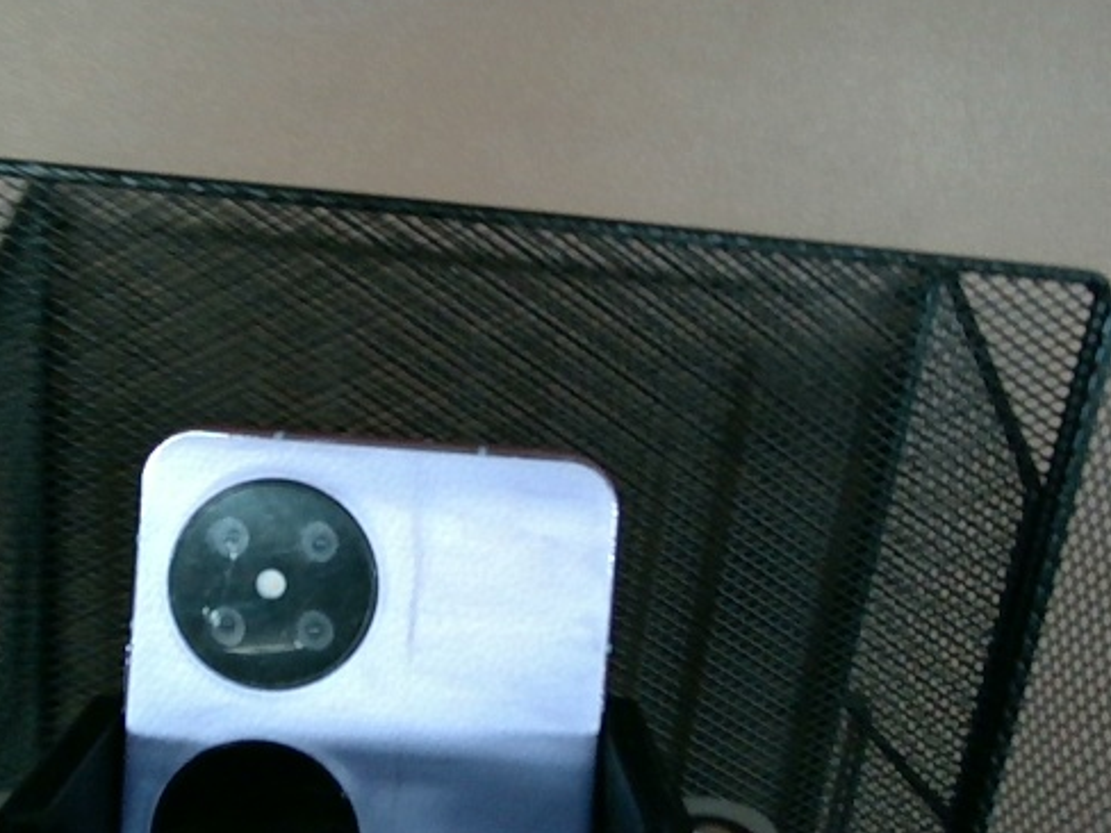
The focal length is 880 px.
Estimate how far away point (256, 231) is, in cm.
22.7
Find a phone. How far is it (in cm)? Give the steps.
Location: (369, 624)
Endpoints: (126, 690), (599, 719)
Size in the image = sqrt((599 - 126)^2 + (719 - 690)^2) = 474 px
Real size ≈ 7.2 cm
Depth = focal length * real size / size in the image = 880 * 7.2 / 474 = 13.4 cm
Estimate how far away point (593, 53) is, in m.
0.228
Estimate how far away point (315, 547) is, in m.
0.130
